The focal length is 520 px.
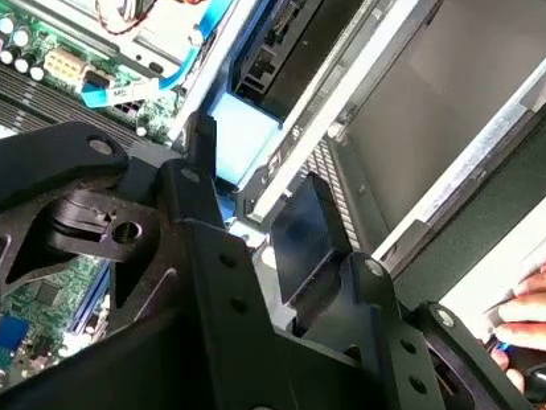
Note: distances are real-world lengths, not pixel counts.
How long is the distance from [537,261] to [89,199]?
1.252 feet

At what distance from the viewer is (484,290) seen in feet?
1.35

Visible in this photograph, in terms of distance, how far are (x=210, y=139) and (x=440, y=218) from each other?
81 mm

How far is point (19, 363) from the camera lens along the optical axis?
15.52 inches

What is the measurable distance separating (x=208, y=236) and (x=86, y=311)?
0.32 m

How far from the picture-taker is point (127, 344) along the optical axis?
7.3 centimetres

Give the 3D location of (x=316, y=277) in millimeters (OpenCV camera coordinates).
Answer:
(10, 17, 128)

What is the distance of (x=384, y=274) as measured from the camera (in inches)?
4.90

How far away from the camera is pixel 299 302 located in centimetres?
13.0

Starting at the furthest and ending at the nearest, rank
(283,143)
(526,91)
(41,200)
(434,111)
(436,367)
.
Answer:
(434,111) → (283,143) → (526,91) → (436,367) → (41,200)

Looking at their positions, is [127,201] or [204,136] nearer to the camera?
[127,201]

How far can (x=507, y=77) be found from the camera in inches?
7.67

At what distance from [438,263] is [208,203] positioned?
0.10 metres

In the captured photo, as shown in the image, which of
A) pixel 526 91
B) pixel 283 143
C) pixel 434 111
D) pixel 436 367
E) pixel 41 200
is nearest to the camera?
pixel 41 200

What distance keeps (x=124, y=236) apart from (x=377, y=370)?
2.19 inches

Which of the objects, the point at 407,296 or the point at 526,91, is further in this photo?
the point at 407,296

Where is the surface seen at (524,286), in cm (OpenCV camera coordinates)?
(18.6, 6.1, 40.7)

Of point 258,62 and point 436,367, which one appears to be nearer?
point 436,367

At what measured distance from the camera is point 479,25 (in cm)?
23.5

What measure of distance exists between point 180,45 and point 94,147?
8.41 inches

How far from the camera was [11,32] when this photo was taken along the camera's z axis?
0.913ft

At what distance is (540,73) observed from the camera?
0.15m

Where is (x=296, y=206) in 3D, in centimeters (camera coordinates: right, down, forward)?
(0.7, 0.1, 15.2)
